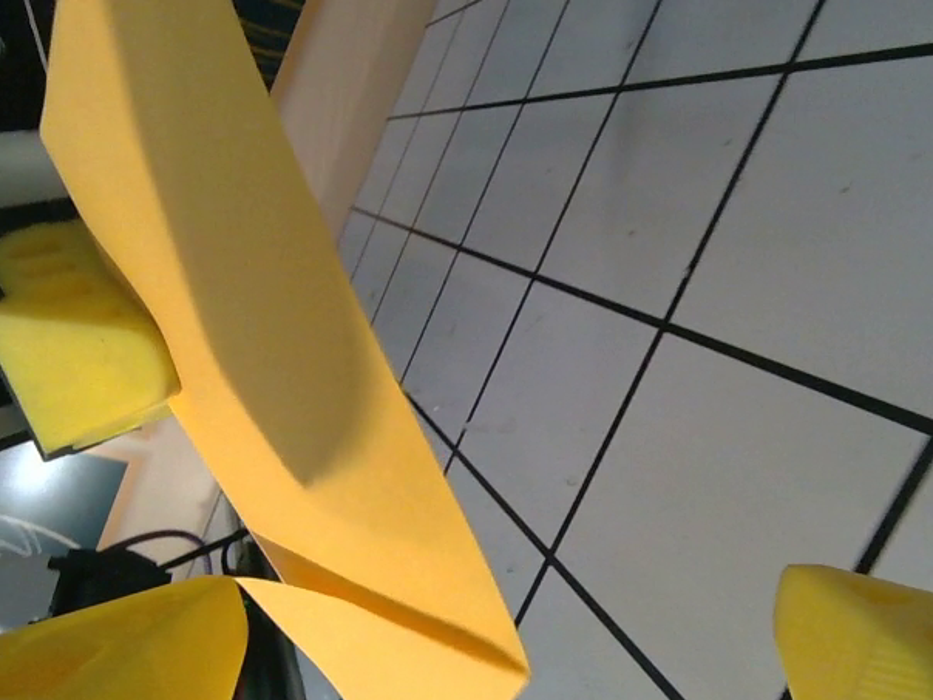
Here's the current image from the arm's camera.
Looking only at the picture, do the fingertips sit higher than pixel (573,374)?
No.
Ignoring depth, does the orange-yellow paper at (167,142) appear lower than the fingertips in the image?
No.
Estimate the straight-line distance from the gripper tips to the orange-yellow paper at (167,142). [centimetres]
About 7.9cm.
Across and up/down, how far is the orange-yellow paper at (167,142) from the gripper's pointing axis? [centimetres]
Left 4.3cm / up 6.5cm.
